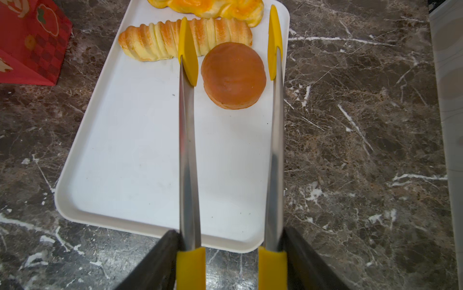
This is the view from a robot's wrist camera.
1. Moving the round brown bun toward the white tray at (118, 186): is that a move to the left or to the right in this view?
left
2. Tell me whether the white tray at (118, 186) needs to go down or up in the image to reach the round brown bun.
up
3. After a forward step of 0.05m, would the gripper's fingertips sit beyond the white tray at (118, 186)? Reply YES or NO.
NO
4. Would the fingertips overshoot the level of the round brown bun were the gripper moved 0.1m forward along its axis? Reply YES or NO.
NO
